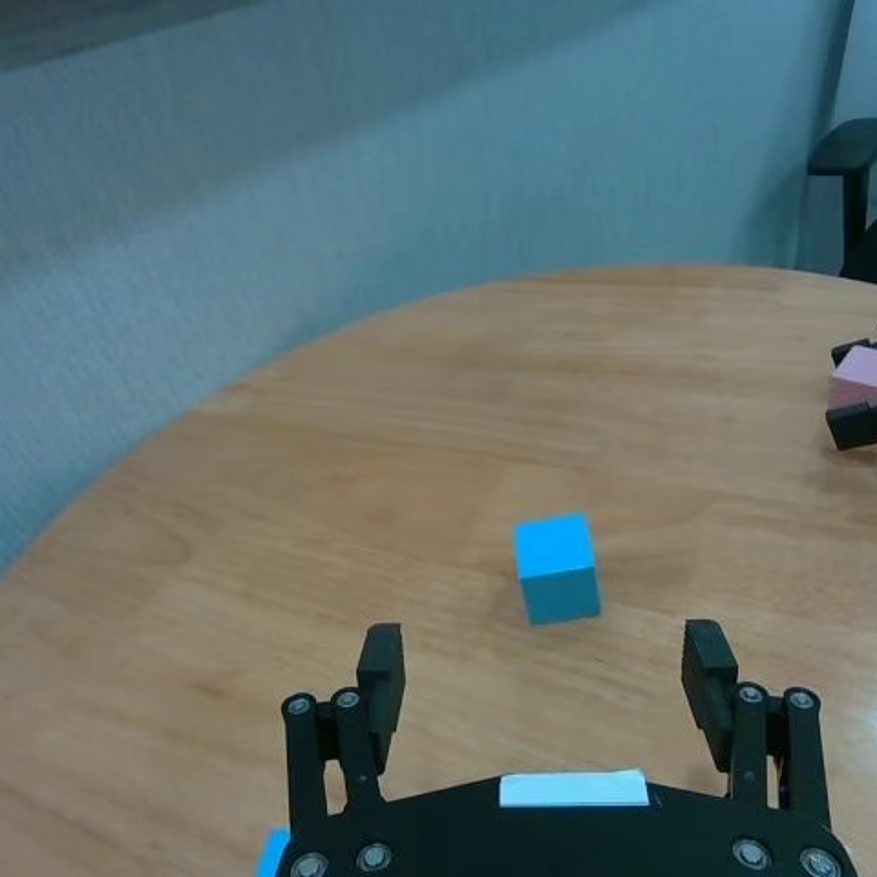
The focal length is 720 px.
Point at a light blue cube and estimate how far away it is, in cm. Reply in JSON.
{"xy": [552, 547], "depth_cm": 28.5}
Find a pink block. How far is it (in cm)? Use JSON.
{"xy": [874, 375], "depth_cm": 33.4}
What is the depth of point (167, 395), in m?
0.468
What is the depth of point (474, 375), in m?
0.450
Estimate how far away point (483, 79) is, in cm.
60.3
